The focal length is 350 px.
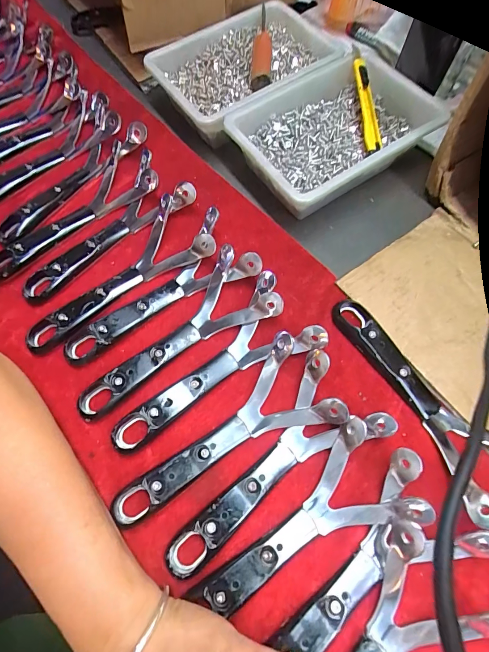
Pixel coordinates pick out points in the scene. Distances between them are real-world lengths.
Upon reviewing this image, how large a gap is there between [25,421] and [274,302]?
207mm

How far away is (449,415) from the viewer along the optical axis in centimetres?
29.8

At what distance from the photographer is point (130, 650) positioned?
0.205 meters

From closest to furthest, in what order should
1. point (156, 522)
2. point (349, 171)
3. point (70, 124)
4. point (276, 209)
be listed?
1. point (156, 522)
2. point (349, 171)
3. point (276, 209)
4. point (70, 124)

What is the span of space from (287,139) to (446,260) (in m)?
0.221

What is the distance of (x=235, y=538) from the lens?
270mm

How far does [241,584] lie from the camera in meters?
0.249

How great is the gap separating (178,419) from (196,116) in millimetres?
327

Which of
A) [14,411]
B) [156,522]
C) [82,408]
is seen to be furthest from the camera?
[82,408]

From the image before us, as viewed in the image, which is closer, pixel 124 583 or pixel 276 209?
pixel 124 583

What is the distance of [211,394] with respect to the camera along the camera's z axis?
310 mm

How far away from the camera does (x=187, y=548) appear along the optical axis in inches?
10.53

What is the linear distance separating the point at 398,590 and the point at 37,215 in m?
0.479

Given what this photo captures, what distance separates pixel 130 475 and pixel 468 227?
16.19 inches

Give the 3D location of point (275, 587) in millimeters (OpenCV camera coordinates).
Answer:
(23, 196, 259)

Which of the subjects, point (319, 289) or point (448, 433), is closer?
point (448, 433)

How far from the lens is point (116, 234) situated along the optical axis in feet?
1.227

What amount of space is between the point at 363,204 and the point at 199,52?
0.288 meters

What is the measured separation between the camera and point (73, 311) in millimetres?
332

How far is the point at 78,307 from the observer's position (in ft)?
1.100

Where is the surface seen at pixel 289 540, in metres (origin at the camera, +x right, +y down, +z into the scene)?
(0.034, 0.164, 0.264)

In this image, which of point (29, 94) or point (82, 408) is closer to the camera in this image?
point (82, 408)

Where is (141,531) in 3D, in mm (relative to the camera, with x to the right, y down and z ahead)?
(-81, 161, 272)
